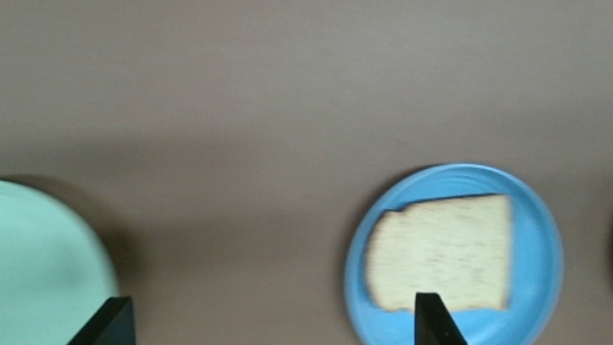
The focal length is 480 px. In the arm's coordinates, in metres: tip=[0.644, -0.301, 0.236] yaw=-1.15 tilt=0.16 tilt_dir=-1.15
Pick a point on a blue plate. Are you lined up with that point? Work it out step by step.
Blue plate: pixel (386, 332)
Going straight down, the gripper lands at: (250, 174)
Error right in the picture ≈ 0.114 m
Error up in the picture ≈ -0.144 m
Picture right, in the arm's axes = (cos(yaw), sin(yaw)) = (cos(-1.15), sin(-1.15)) = (0.408, -0.913)
Picture up, in the arm's axes = (-sin(yaw), cos(yaw)) = (0.913, 0.408)
Move = error right × picture right + error up × picture up = 0.114 × (0.408, -0.913) + (-0.144) × (0.913, 0.408) = (-0.085, -0.163) m
New position = tip + move = (0.644, -0.301) + (-0.085, -0.163) = (0.559, -0.464) m
Length of the move = √((-0.085)² + (-0.163)²) = 0.184 m
Lined up (within 0.02 m)? 0.184 ≥ 0.02, so no
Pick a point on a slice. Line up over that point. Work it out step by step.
Slice: pixel (448, 246)
Going straight down, the gripper lands at: (250, 174)
Error right in the picture ≈ 0.172 m
Error up in the picture ≈ -0.069 m
Picture right, in the arm's axes = (cos(yaw), sin(yaw)) = (cos(-1.15), sin(-1.15)) = (0.408, -0.913)
Picture up, in the arm's axes = (-sin(yaw), cos(yaw)) = (0.913, 0.408)
Move = error right × picture right + error up × picture up = 0.172 × (0.408, -0.913) + (-0.069) × (0.913, 0.408) = (0.007, -0.185) m
New position = tip + move = (0.644, -0.301) + (0.007, -0.185) = (0.651, -0.486) m
Length of the move = √(0.007² + (-0.185)²) = 0.185 m
Lined up already (within 0.02 m)? 0.185 ≥ 0.02, so no
